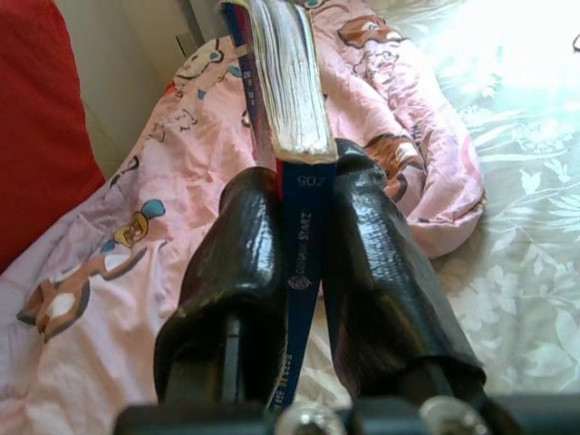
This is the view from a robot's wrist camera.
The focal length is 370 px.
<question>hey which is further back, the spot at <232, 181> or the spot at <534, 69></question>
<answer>the spot at <534, 69></answer>
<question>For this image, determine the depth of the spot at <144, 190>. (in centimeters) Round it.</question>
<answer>66 cm</answer>
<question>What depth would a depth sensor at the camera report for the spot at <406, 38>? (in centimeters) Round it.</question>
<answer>83 cm</answer>
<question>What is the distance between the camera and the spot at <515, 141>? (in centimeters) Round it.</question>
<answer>57 cm</answer>
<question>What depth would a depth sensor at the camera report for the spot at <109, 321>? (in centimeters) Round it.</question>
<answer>42 cm</answer>
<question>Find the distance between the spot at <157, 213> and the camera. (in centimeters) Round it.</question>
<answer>61 cm</answer>
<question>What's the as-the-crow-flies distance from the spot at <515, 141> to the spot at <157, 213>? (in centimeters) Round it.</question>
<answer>59 cm</answer>
